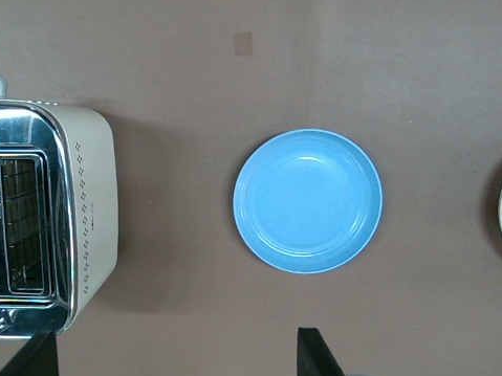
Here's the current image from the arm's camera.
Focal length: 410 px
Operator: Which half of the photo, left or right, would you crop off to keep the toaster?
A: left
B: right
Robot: B
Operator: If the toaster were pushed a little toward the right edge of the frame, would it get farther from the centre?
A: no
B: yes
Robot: A
